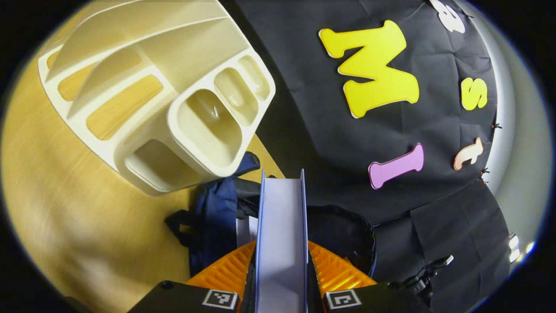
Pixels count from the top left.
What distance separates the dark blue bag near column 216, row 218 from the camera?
Roughly 27.0 cm.

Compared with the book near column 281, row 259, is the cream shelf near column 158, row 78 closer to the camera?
No.

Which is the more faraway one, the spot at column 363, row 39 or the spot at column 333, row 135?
The spot at column 333, row 135.

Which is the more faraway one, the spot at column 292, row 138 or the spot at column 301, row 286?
The spot at column 292, row 138.

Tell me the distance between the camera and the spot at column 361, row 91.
Roughly 49.7 cm.

